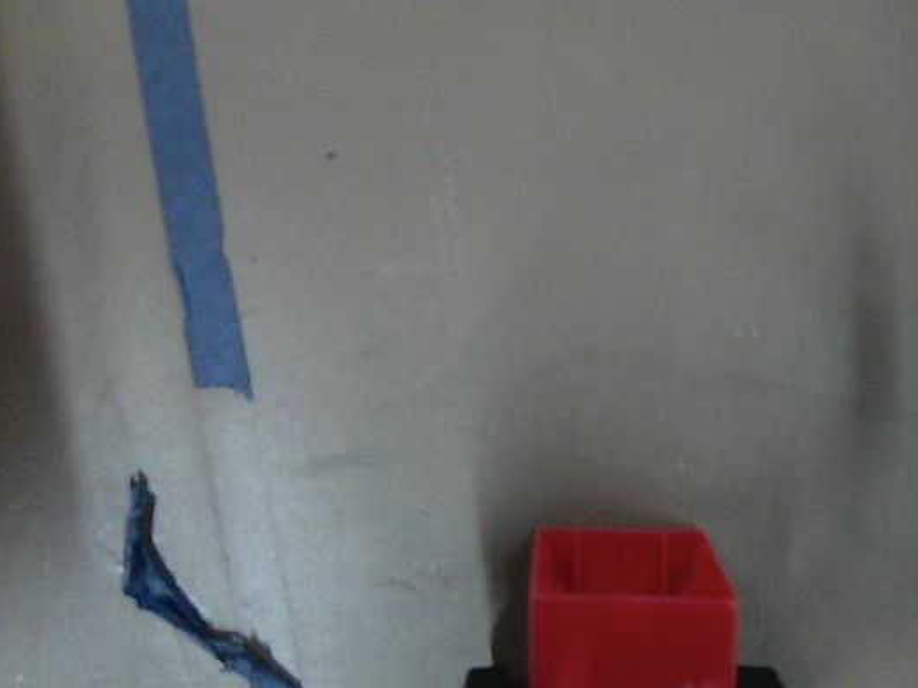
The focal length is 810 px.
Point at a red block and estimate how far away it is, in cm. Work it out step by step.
Pixel: (632, 606)
Edges: (530, 685), (734, 685)
Span in pixels = 734 - 530 = 204 px
Real span: about 3.1 cm
Distance = focal length * real span / span in pixels = 810 * 3.1 / 204 = 12.3 cm
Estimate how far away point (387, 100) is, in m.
0.136
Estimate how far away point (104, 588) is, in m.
0.155
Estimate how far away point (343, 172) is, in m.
0.139
